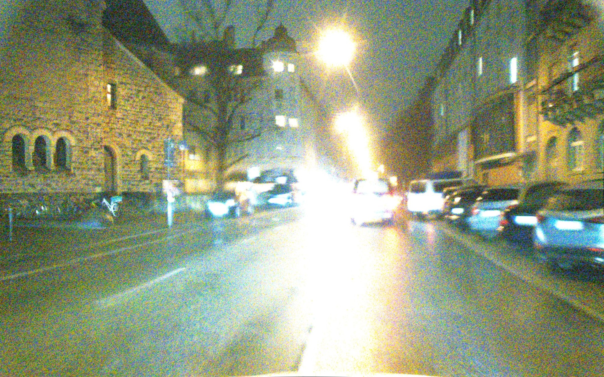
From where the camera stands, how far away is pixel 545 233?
348 inches

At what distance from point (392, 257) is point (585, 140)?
1495 centimetres

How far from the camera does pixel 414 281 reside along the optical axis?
28.0 feet

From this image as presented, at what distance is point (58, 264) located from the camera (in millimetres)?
11022

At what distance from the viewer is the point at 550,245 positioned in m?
8.70

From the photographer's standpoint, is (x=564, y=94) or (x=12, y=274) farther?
(x=564, y=94)

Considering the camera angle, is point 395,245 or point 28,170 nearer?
point 395,245

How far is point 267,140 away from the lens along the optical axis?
6767 centimetres

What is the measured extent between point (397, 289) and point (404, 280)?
31.5 inches

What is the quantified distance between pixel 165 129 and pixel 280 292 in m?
25.8

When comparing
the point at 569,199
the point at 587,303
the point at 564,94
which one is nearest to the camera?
the point at 587,303

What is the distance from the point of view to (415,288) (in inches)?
325

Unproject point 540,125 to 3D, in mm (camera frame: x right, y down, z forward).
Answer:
(13306, -3288, 28982)

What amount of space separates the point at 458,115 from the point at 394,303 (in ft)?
174

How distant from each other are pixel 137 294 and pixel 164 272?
1.88 m

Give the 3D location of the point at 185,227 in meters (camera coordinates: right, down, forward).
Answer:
(-5.18, 1.70, 21.63)

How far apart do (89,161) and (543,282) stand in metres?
23.2

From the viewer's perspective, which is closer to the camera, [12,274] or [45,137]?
[12,274]

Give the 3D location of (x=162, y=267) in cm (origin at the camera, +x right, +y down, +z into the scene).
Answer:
(-280, 152, 987)

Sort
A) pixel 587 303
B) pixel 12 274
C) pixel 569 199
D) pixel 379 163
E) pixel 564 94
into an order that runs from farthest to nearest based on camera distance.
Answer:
pixel 379 163 > pixel 564 94 > pixel 12 274 > pixel 569 199 > pixel 587 303

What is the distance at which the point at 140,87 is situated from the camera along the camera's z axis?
30.2m

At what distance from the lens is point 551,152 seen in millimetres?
28163

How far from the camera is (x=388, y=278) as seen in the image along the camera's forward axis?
347 inches
